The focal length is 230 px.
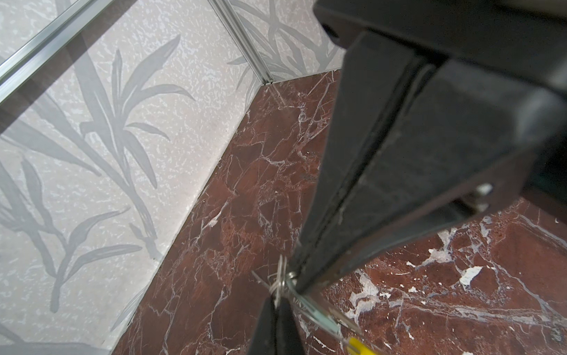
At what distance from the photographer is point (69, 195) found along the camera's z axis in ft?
1.440

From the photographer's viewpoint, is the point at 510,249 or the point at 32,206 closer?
the point at 510,249

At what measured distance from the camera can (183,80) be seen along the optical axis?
1.964 feet

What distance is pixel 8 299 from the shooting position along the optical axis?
1.259ft

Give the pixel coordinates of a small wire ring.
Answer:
[280, 277]

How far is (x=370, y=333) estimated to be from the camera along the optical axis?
0.282 m

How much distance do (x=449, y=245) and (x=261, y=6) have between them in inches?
25.89

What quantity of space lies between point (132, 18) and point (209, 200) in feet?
1.349

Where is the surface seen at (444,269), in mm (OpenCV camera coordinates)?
(189, 101, 280)

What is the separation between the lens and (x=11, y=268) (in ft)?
1.262

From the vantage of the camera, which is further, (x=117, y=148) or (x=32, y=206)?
(x=117, y=148)

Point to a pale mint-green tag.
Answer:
[320,317]

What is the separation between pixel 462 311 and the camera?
0.834 feet

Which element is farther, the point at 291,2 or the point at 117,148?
the point at 291,2

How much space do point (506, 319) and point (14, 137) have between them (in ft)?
2.337

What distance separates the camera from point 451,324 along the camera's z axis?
0.253 meters

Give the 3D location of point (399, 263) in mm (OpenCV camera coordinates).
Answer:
(150, 103, 305)

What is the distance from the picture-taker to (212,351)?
1.205 feet

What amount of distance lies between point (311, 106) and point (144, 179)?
429mm
